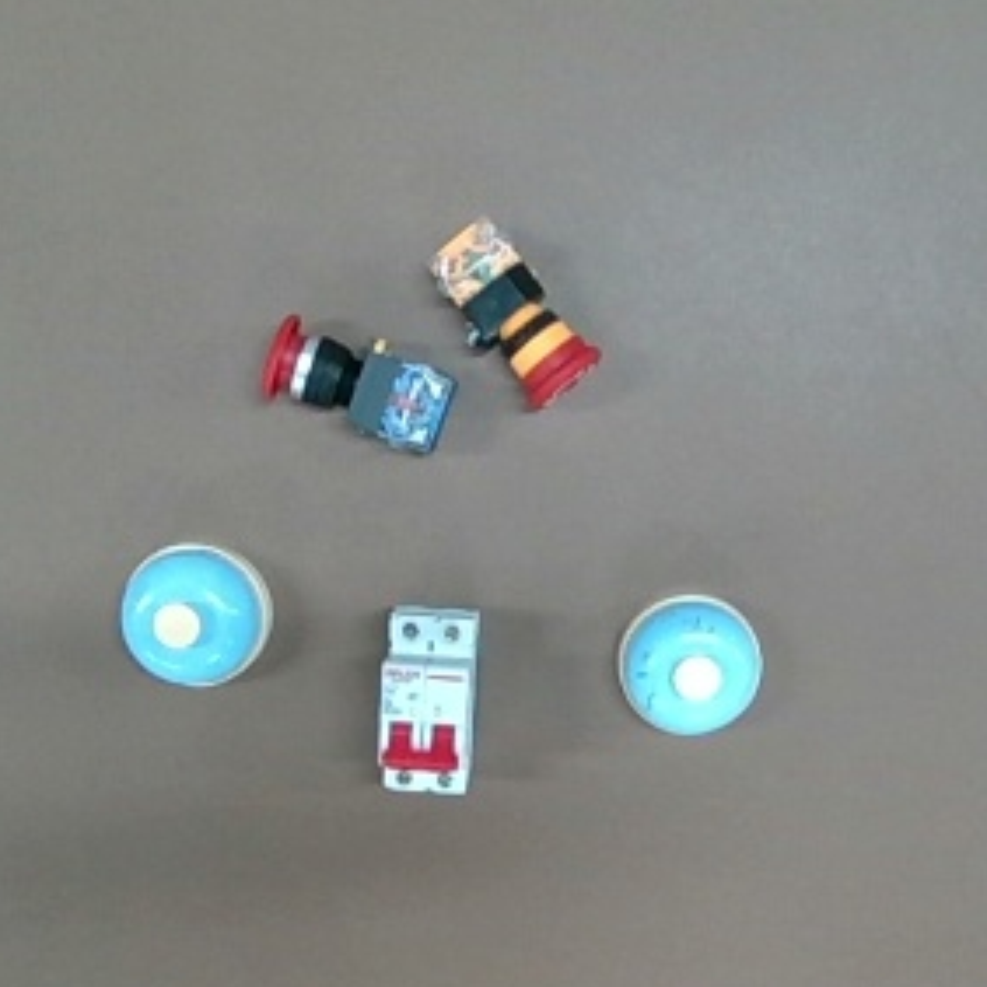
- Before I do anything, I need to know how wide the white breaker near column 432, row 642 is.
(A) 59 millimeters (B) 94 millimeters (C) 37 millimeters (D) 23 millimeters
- C
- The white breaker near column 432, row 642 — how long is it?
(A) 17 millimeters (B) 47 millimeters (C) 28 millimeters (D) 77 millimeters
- D
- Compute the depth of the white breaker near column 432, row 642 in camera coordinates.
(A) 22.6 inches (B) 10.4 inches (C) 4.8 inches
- A
